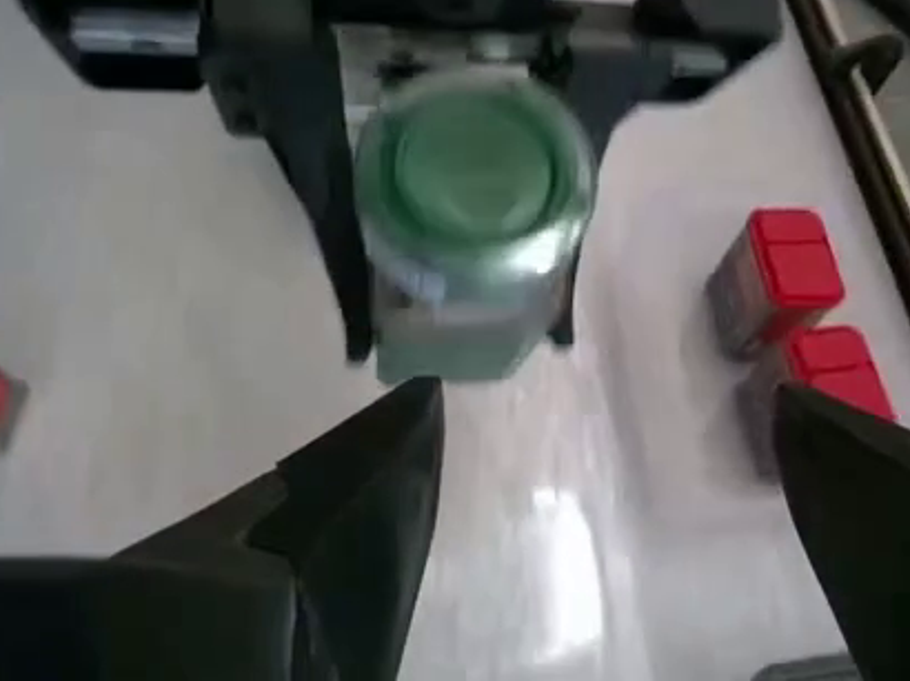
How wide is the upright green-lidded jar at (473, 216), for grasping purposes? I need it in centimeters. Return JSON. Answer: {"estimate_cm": 4.4}
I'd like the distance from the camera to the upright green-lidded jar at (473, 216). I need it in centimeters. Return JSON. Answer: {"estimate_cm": 13.2}
